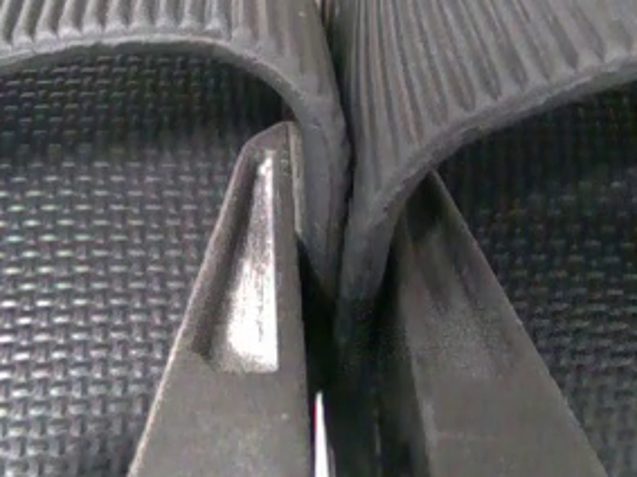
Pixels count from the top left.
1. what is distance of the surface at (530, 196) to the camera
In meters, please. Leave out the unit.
0.133
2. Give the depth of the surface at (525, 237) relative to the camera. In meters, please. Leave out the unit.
0.131
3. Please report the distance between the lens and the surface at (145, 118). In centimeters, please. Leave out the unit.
13.2
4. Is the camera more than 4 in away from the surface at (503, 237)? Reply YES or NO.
YES
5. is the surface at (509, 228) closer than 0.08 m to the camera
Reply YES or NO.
NO
